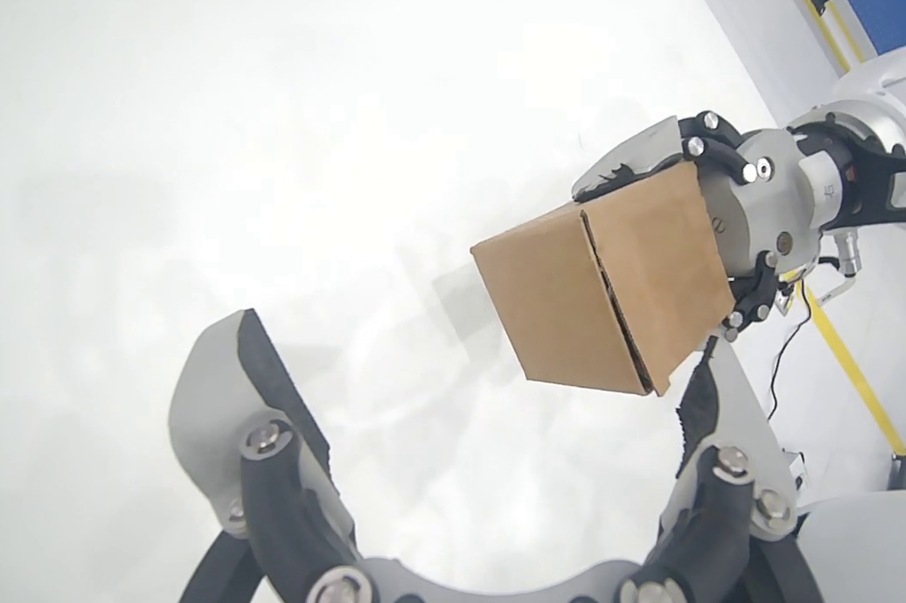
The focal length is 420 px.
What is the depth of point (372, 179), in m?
0.277
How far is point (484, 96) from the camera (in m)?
0.330
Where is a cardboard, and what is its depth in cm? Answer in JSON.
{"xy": [604, 291], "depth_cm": 15.4}
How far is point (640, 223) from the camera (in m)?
0.165
